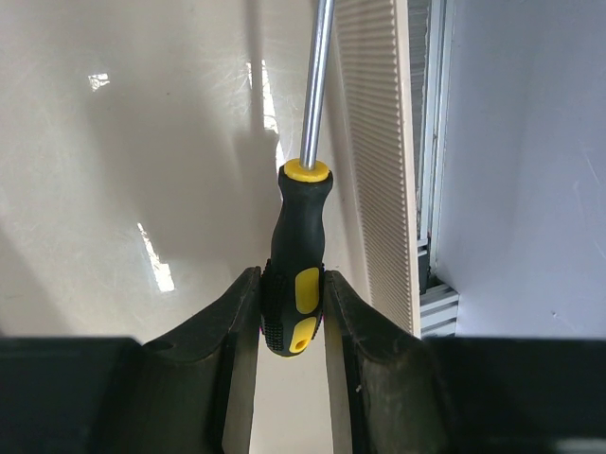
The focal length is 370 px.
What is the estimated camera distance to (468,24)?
0.36 meters

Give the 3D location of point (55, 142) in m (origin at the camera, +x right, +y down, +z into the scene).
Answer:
(-0.081, -0.030, 0.123)

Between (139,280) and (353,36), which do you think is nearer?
(353,36)

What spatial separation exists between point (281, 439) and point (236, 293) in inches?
6.30

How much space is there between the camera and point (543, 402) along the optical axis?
0.099 ft

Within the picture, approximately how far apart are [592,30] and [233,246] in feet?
1.01

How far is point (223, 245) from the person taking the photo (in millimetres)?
159

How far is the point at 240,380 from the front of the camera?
86 millimetres

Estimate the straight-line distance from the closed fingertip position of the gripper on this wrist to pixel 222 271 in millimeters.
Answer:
34

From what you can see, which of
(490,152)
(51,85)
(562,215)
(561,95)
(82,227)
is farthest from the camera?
(490,152)

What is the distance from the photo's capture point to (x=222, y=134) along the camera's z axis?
0.14m

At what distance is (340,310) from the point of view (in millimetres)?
97

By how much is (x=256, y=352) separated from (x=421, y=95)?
1.137 ft

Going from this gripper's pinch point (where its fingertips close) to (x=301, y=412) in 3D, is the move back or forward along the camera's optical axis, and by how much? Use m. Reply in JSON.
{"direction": "forward", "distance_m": 0.071}

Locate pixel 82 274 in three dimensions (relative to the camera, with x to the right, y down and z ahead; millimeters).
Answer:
(-84, 17, 145)

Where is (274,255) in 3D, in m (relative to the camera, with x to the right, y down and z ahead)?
(-0.008, 0.008, 0.124)

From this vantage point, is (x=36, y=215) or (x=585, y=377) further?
(x=36, y=215)

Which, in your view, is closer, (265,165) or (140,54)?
(140,54)

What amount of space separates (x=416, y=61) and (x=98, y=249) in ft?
1.10

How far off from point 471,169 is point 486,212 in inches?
2.04

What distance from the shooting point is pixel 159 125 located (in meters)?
0.13

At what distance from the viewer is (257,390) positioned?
19.8 centimetres

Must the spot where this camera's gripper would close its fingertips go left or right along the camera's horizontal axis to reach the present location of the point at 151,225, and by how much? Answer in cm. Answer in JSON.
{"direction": "left", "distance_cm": 5.5}

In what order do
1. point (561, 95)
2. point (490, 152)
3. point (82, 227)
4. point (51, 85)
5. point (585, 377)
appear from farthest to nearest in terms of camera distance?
point (490, 152) → point (561, 95) → point (82, 227) → point (51, 85) → point (585, 377)

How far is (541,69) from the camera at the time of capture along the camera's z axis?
0.31m

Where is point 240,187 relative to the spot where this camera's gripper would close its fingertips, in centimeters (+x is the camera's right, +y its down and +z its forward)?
(-2.1, -3.5, 0.1)

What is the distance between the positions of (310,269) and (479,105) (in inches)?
13.89
